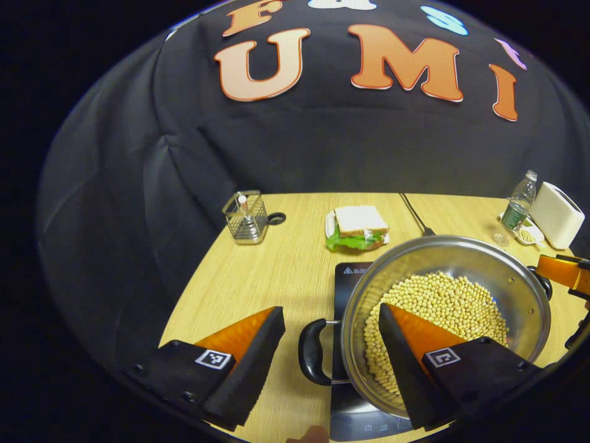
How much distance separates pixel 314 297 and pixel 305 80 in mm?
637

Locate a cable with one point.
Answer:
(415, 214)

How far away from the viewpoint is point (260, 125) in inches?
22.57

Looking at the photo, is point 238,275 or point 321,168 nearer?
point 238,275

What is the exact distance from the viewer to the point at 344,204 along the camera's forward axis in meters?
0.596

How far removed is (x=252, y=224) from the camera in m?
0.470

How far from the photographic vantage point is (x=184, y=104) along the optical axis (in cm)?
55.9

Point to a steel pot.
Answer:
(485, 258)

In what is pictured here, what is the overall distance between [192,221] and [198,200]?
0.357ft

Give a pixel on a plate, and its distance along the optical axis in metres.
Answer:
(330, 224), 0.487 metres

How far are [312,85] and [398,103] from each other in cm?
25.7

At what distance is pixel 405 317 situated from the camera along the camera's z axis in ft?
0.333

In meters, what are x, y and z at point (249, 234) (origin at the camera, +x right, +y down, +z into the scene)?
(-0.112, 0.035, 0.475)

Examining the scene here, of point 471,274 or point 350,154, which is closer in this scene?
point 471,274

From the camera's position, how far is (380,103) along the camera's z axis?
425 mm

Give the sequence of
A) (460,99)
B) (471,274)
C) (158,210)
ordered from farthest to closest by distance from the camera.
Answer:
(158,210) > (460,99) > (471,274)

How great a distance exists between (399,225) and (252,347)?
1.613 feet

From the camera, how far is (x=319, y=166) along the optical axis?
61.8 cm

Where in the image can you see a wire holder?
[246, 216]

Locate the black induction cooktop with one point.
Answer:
(350, 277)

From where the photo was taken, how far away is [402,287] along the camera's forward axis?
0.217m

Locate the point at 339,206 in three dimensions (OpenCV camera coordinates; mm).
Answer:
(136, -53, 592)
